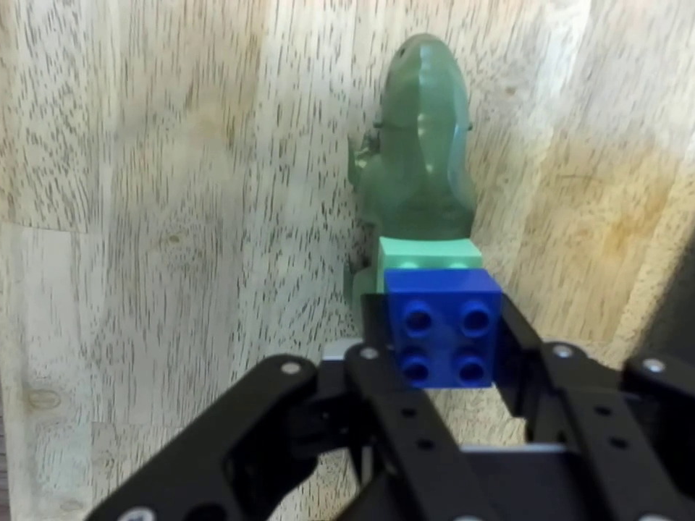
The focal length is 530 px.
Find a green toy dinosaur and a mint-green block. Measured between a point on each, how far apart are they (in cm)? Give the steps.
Green toy dinosaur: pixel (410, 178), depth: about 17.9 cm
Mint-green block: pixel (455, 254), depth: about 17.4 cm
Offset across the image: about 2.9 cm
Depth offset = 17.9 - 17.4 = 0.5 cm
Total distance = sqrt(offset across the image^2 + depth offset^2) = sqrt(2.9^2 + 0.5^2) = 2.9 cm
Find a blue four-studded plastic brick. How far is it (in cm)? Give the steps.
Location: (444, 301)
Opposite edges: (443, 269), (443, 387)
Span in pixels = 387 - 269 = 118 px
Physical span: about 3.5 cm
Distance = focal length * physical span / span in pixels = 530 * 3.5 / 118 = 15.7 cm
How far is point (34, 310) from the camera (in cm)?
23.8
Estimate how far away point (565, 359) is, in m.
0.12
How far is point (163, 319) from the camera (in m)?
0.24
